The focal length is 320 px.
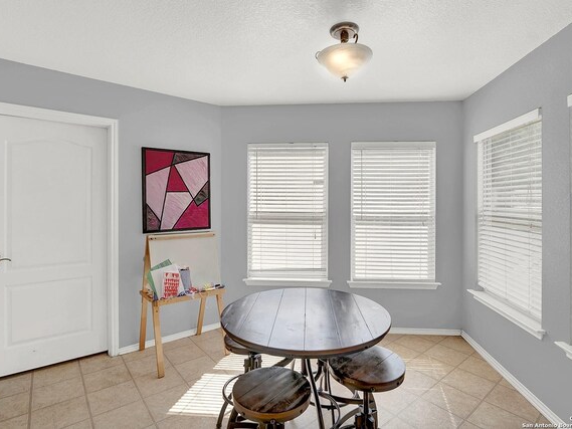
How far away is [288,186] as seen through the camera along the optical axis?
3577 millimetres

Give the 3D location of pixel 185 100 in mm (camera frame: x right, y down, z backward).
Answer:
(-1065, -1207, -3422)

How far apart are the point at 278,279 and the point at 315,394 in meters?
1.75

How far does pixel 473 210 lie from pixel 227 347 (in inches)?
104

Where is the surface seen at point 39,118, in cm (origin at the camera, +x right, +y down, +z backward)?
(-202, -79, -268)

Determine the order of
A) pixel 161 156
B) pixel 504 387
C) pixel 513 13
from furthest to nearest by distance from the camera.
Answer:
pixel 161 156
pixel 504 387
pixel 513 13

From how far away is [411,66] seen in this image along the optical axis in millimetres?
2566

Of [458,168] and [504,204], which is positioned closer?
[504,204]

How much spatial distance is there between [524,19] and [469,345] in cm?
284

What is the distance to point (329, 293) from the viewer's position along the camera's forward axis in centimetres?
238

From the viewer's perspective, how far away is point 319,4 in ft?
5.85

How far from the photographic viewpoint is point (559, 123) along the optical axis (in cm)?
203

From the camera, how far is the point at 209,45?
7.48 feet

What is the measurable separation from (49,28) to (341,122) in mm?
2552

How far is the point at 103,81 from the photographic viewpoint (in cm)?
295

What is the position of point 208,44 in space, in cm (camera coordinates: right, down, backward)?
(-54, -120, -227)

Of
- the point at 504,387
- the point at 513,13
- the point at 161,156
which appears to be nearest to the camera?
the point at 513,13

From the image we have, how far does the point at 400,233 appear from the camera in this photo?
11.3ft

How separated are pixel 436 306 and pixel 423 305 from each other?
0.14m

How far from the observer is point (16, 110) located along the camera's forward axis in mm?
2573

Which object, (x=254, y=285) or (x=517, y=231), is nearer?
(x=517, y=231)

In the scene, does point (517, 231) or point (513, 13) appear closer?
point (513, 13)

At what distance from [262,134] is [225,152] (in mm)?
475
